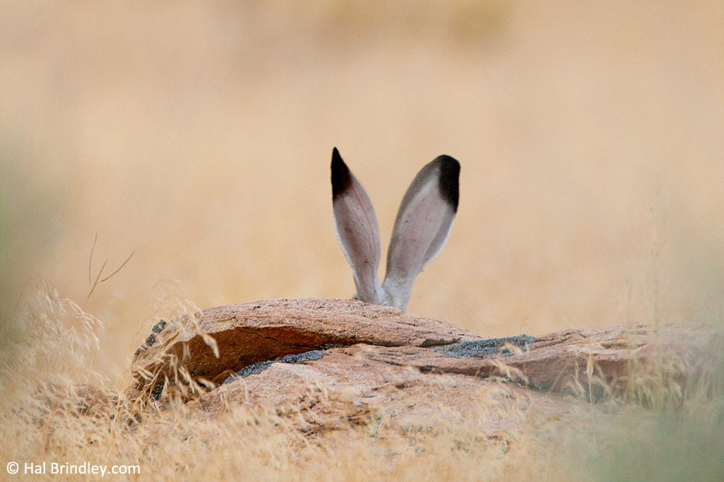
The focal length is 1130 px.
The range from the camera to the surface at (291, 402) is 89.1 cm.
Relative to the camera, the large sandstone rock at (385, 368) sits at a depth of 93.4 cm.
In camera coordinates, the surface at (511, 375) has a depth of 90.6 cm.
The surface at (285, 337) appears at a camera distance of 98.0 cm.
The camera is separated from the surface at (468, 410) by 86.4 cm.
